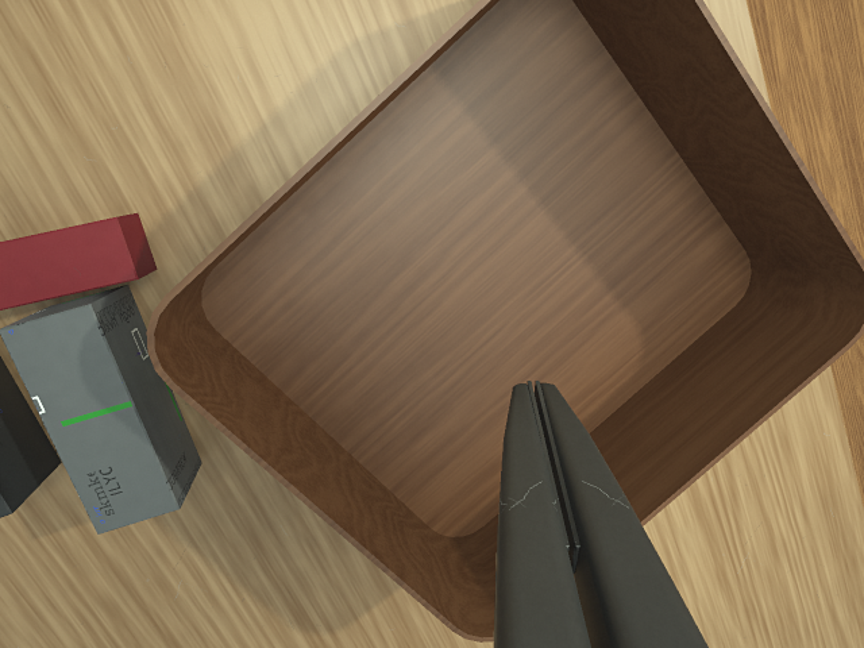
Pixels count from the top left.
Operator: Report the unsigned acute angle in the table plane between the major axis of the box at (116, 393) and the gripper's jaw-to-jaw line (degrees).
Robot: 76
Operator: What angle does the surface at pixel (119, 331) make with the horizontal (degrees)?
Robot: 90
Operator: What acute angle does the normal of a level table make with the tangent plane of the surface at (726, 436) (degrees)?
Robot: 1
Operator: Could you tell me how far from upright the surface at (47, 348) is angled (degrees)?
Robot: 90
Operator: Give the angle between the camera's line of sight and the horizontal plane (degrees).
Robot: 73
